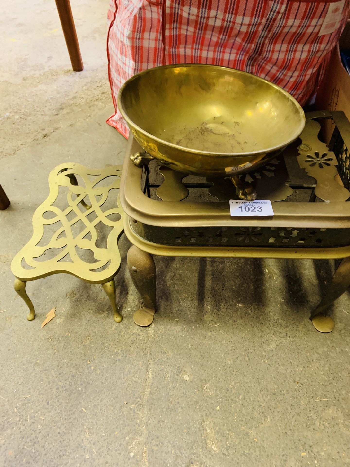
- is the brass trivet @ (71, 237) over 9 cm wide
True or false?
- true
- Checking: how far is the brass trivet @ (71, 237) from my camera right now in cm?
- approximately 63.3 cm
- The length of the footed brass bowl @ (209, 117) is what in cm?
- approximately 24.6 cm
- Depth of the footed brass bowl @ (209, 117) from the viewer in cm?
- approximately 55.0 cm
